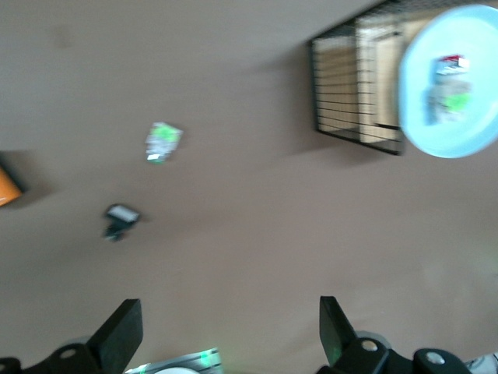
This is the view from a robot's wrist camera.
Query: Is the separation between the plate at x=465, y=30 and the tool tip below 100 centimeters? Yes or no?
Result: yes
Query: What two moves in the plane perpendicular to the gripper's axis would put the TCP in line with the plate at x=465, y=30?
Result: 27.8 centimeters right, 24.2 centimeters up
